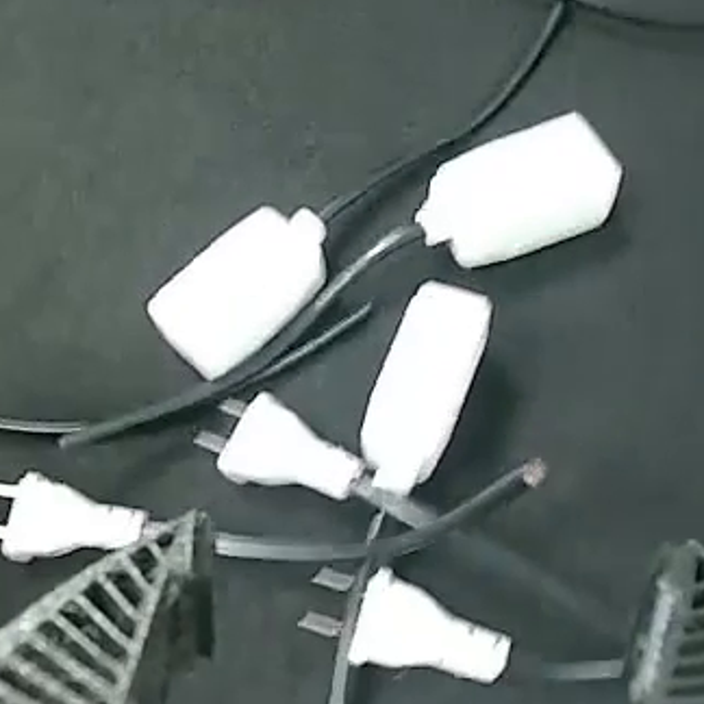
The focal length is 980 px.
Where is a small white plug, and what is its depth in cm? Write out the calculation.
Pixel: (53, 520)
Edges: (43, 557), (68, 488)
Size in the image = sqrt((68 - 43)**2 + (557 - 488)**2) = 73 px
True size ~ 2.1 cm
Distance = focal length * true size / size in the image = 980 * 2.1 / 73 = 28.2 cm
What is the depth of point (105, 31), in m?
0.371
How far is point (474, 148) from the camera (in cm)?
32.0
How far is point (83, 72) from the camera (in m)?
0.364
